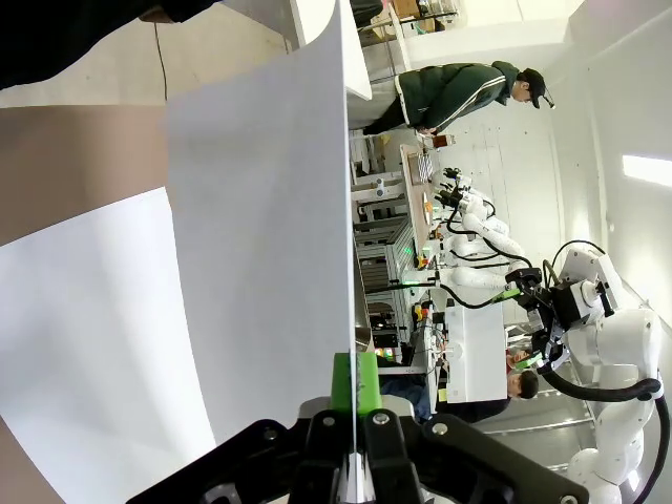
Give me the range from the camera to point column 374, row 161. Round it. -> 4.1 meters
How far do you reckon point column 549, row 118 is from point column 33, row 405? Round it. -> 4.9 meters
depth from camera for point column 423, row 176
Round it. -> 2.3 meters
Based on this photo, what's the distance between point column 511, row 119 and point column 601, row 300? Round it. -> 4.3 meters
